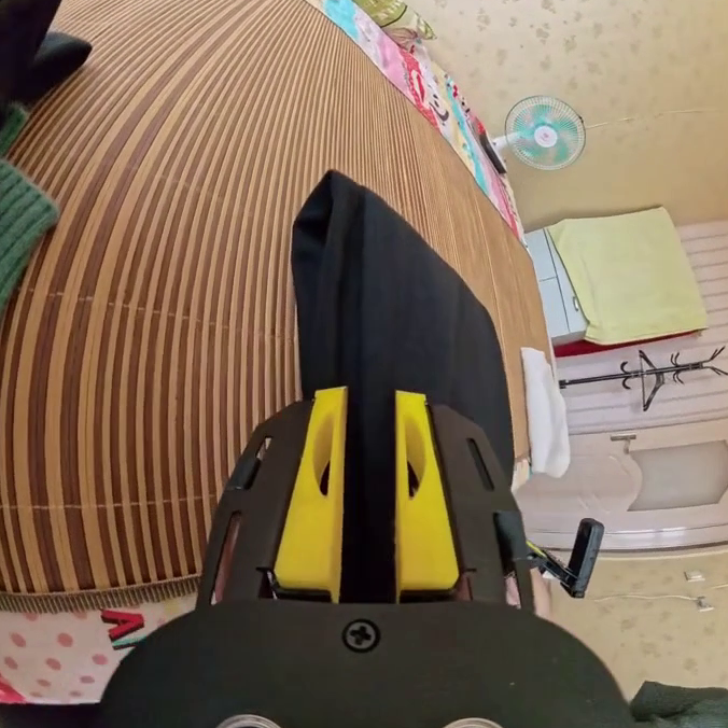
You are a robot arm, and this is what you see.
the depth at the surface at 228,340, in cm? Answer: 19.9 cm
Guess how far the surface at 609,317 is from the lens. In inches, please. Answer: 76.4 in
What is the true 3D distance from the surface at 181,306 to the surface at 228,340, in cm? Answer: 4.0 cm
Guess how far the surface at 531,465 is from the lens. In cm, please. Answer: 76.1 cm
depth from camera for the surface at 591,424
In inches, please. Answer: 87.4 in
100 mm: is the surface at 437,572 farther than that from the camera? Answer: No
